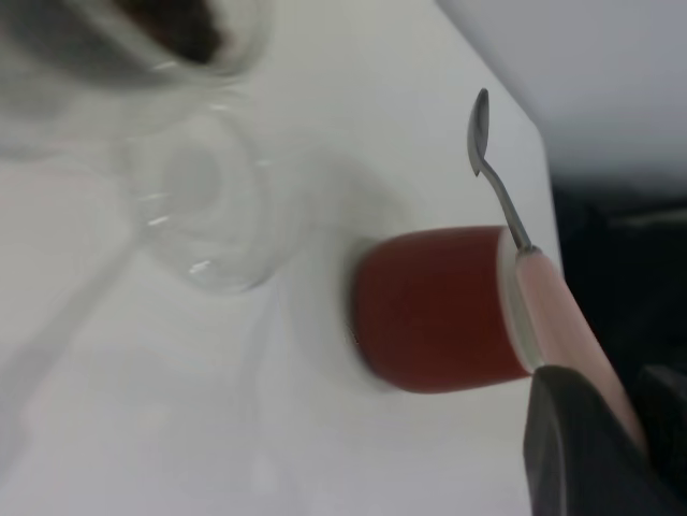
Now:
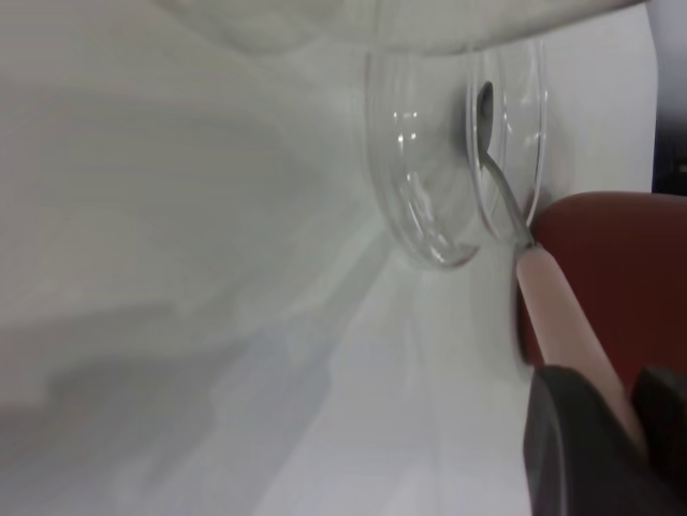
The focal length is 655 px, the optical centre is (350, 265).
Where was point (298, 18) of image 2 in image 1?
[83, 127]
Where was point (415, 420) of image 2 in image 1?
[244, 405]
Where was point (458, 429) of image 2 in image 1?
[300, 419]
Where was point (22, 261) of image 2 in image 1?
out of view
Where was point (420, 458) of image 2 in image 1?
[253, 435]
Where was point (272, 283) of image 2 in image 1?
[77, 291]
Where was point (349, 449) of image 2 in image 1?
[169, 416]
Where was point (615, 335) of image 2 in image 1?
[423, 333]
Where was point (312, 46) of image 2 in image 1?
[98, 143]
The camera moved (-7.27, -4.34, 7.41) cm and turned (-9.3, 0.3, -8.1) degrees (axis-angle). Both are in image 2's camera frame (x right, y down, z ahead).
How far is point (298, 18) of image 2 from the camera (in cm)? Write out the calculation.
In image 1: (83, 127)
Lens distortion: small
Without the rotation = (83, 127) rotated by (9.3, -0.3, 8.1) degrees = (95, -29)
Shift in x = 95 - 298 = -203 px
Pixels from centre = 95 - 350 = -255 px
Depth = (focal length * move right - pixels from centre * move ahead) / shift = (655 * (-7.27) - (-255) * 7.41) / (-203) = (-4761.85 - (-1889.55)) / (-203) = -2872.3 / (-203) = 14.1 cm
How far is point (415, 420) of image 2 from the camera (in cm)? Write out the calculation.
In image 1: (244, 405)
Lens distortion: small
Without the rotation = (244, 405) rotated by (9.3, -0.3, 8.1) degrees = (232, 281)
Shift in x = 232 - 415 = -183 px
Pixels from centre = 232 - 350 = -118 px
Depth = (focal length * move right - pixels from centre * move ahead) / shift = (655 * (-7.27) - (-118) * 7.41) / (-183) = (-4761.85 - (-874.38)) / (-183) = -3887.47 / (-183) = 21.2 cm
